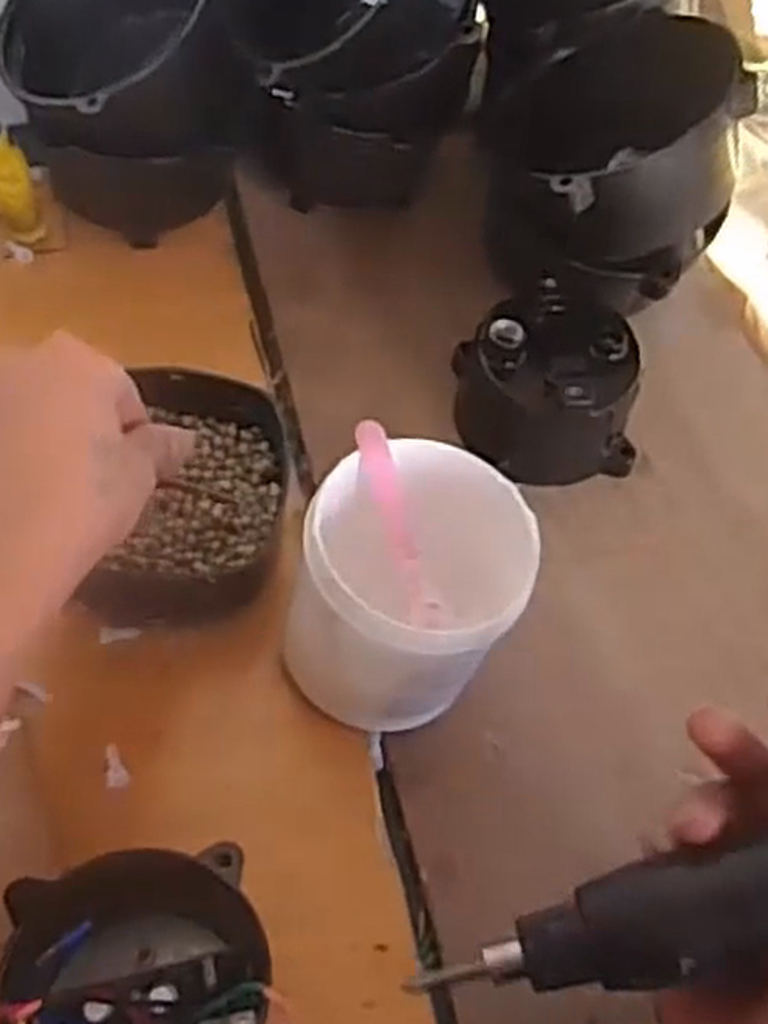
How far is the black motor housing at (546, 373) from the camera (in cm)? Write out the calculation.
Endpoints: (546, 283), (546, 487)
True span ≈ 10.8 cm
Apparent span = 487 − 283 = 204 px
Focal length ≈ 1080 px
Depth = focal length × true span / apparent span = 1080 × 10.8 / 204 = 57.2 cm
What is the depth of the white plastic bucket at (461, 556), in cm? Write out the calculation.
Endpoints: (402, 437), (402, 732)
True span ≈ 13.0 cm
Apparent span = 732 − 437 = 295 px
Depth = focal length × true span / apparent span = 1080 × 13.0 / 295 = 47.6 cm
